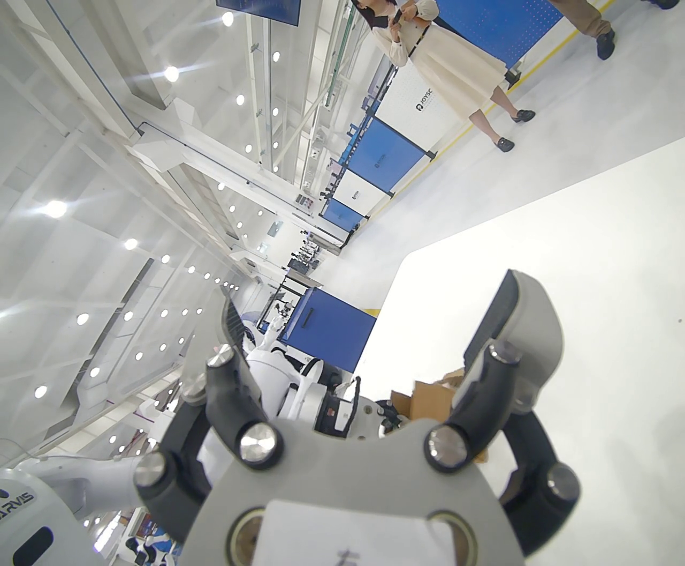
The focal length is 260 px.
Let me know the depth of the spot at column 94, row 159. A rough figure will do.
About 2.88 metres
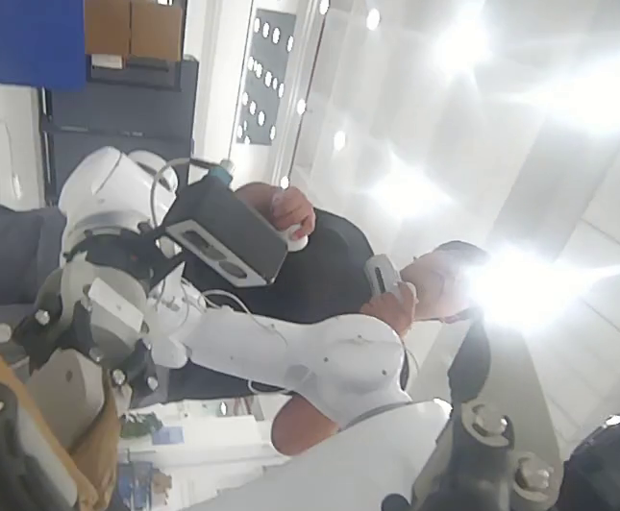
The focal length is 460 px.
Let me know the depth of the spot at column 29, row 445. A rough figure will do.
About 0.07 metres
